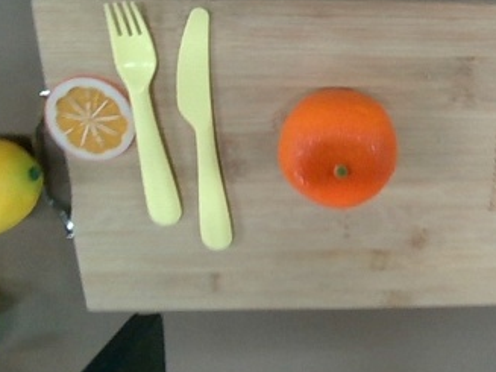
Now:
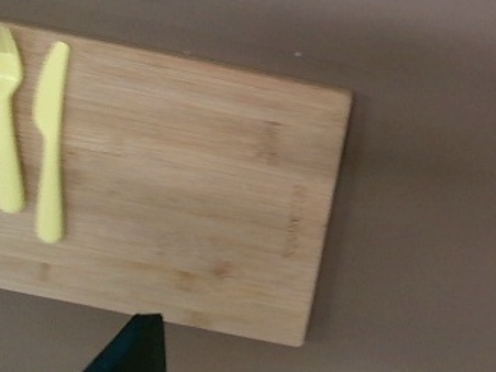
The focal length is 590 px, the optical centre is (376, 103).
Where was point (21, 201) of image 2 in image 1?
[178, 208]
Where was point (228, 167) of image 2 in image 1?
[417, 121]
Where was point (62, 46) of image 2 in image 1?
[201, 13]
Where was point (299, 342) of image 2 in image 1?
out of view
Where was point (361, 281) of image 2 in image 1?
out of view
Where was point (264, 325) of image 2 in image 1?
[472, 289]
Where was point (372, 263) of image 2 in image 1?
out of view
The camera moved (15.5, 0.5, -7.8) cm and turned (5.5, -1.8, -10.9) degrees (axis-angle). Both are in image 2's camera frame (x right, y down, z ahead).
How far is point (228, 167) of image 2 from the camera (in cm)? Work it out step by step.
Same point in image 1: (417, 121)
Lens distortion: small
With the camera's turn undone = (417, 121) rotated by (-5.5, 1.8, 10.9) degrees = (426, 187)
Shift in x = 426 - 228 = 198 px
Pixels from centre = 426 - 376 = 50 px
Depth = (focal length · move right - pixels from centre · move ahead) / shift = (590 · 15.5 - 50 · (-7.8)) / 198 = (9145 - (-390)) / 198 = 9535 / 198 = 48.2 cm
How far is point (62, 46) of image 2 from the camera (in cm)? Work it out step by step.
Same point in image 1: (201, 13)
Lens distortion: small
With the camera's turn undone = (201, 13) rotated by (-5.5, 1.8, 10.9) degrees = (237, 42)
Shift in x = 237 - 62 = 175 px
Pixels from centre = 237 - 376 = -139 px
Depth = (focal length · move right - pixels from centre · move ahead) / shift = (590 · 15.5 - (-139) · (-7.8)) / 175 = (9145 - 1084.2) / 175 = 8060.8 / 175 = 46.1 cm
